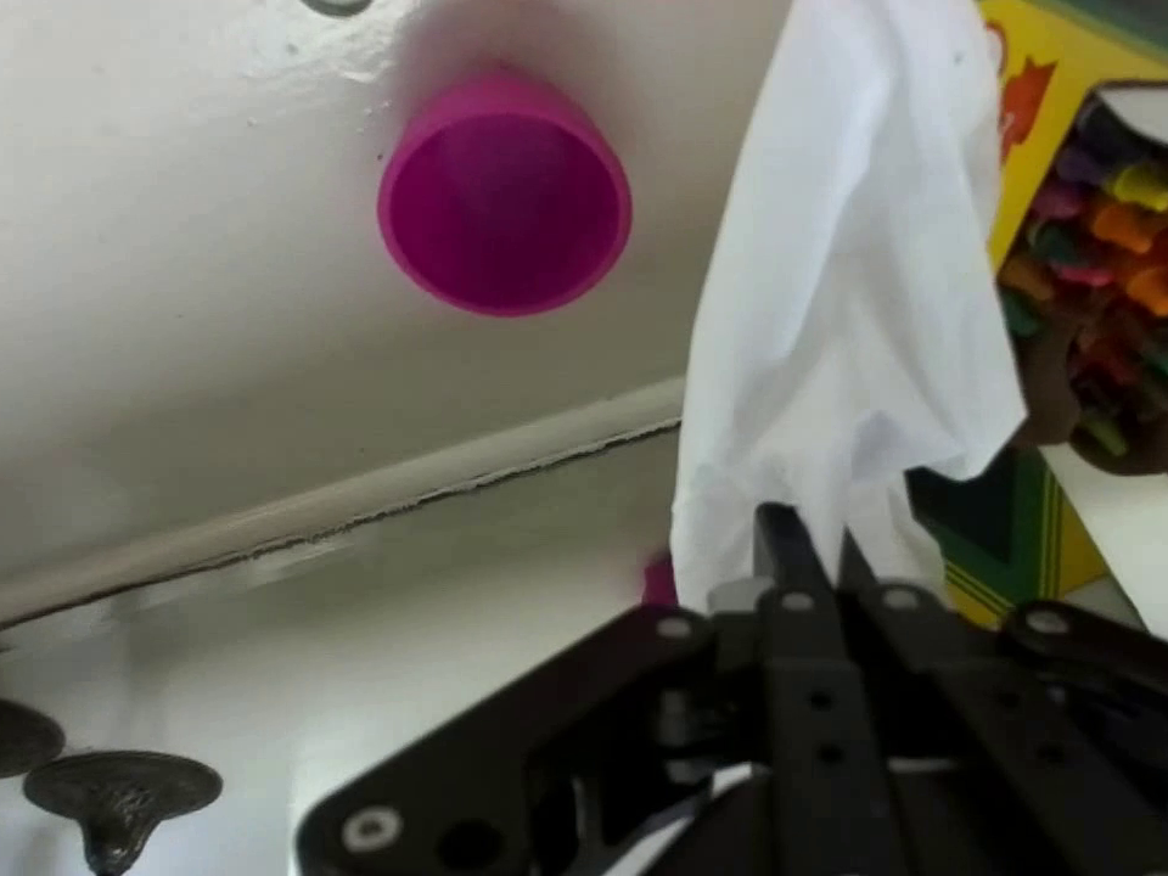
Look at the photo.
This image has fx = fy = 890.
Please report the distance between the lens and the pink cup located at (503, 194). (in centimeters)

23.3 cm

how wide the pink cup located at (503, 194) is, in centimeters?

5.9 cm

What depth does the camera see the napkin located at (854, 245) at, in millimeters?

147 mm

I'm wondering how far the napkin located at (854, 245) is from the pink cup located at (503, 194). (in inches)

4.6 in

